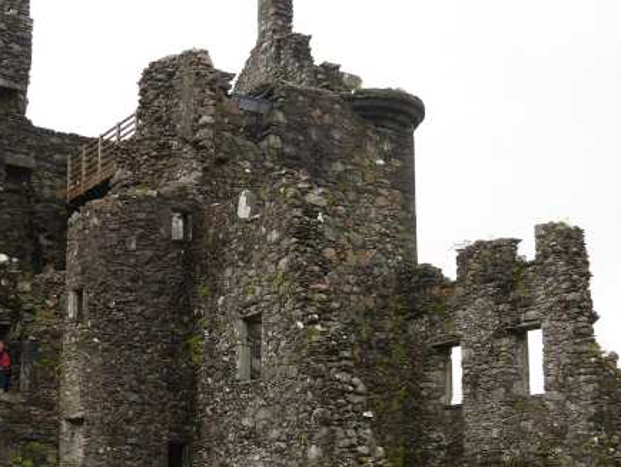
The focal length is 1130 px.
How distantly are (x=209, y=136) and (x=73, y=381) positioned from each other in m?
6.84

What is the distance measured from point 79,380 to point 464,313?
984 centimetres

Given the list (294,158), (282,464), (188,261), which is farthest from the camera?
(294,158)

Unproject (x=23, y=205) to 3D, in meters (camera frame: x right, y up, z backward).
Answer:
(-7.92, 0.78, -30.81)

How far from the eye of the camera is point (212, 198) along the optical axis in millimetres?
26181

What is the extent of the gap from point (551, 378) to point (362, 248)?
7.44m

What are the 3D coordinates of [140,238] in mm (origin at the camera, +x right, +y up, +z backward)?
(-3833, -110, -25346)

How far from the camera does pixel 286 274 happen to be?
895 inches

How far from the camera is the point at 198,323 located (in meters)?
25.0

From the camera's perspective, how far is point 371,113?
1330 inches

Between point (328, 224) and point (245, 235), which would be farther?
point (328, 224)

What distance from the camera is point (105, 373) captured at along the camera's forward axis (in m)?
24.1

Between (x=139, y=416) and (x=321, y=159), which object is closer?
(x=139, y=416)

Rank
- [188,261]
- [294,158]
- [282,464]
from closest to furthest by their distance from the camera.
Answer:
[282,464] → [188,261] → [294,158]

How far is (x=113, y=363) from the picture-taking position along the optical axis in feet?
79.6

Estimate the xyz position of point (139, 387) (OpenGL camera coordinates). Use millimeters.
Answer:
(-3745, -3361, -24327)

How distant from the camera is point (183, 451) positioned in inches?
971

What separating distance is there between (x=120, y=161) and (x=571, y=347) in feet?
38.5

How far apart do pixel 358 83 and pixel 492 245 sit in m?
8.86

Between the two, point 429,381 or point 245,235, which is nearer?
point 245,235

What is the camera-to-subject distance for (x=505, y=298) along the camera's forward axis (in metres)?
27.4

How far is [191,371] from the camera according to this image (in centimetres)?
2496

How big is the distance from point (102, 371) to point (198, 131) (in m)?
6.59
